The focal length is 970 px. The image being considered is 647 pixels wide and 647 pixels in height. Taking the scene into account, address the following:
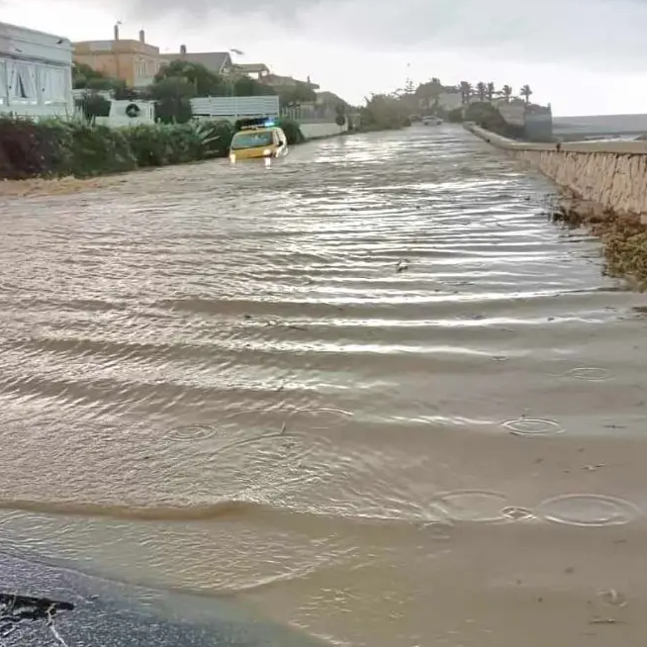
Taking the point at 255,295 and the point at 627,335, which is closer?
the point at 627,335

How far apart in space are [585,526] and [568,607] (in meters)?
0.62

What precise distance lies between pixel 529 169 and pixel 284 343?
60.6ft

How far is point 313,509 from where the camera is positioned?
3941 millimetres

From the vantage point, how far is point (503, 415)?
16.2ft

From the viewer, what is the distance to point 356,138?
208 ft

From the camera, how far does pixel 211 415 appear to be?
205 inches

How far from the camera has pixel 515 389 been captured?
5.37 m

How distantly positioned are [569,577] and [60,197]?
20.2m

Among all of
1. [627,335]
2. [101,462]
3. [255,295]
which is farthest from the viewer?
[255,295]

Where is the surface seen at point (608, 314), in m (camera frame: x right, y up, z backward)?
(2.06, 0.07, -7.05)

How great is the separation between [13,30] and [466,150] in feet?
61.5

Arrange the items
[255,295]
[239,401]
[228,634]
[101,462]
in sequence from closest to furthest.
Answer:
[228,634] < [101,462] < [239,401] < [255,295]

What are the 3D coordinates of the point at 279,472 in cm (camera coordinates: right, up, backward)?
(-20, -67, -437)

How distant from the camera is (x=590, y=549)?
3.45 meters

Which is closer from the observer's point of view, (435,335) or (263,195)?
(435,335)

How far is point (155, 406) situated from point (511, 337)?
8.03 feet

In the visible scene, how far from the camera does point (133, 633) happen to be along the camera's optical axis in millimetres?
2964

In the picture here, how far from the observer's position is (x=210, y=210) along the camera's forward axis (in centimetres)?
1681

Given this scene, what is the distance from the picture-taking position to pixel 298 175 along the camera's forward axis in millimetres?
25339

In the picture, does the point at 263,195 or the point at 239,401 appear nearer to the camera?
the point at 239,401

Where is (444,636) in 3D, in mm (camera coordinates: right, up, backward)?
(368, -950, -2948)

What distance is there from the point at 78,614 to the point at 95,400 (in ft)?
8.52
